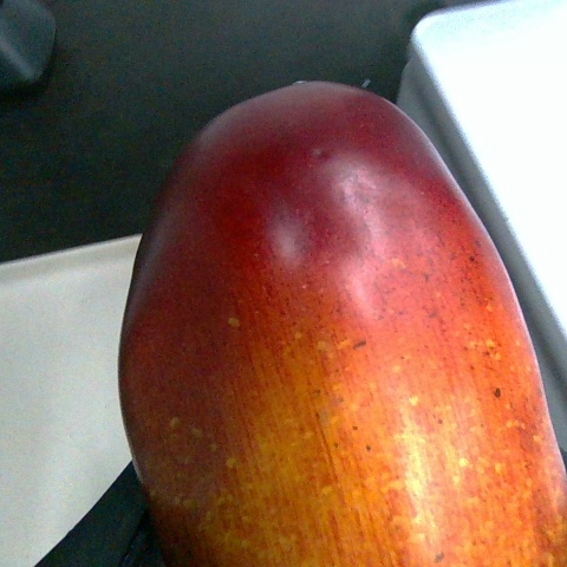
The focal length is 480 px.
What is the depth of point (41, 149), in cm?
32.6
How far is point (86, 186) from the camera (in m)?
0.310
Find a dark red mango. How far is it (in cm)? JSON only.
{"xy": [341, 356], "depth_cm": 5.9}
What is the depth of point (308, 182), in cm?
6.6
